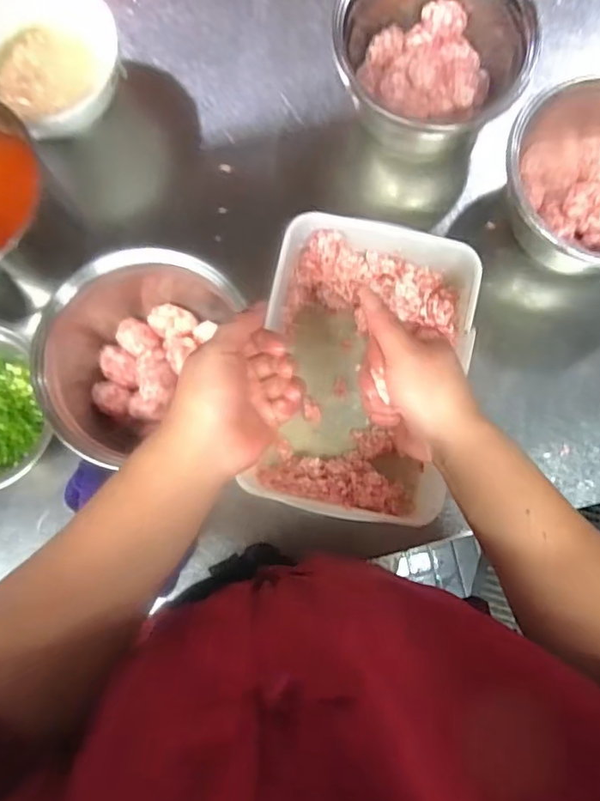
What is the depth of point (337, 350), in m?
0.545
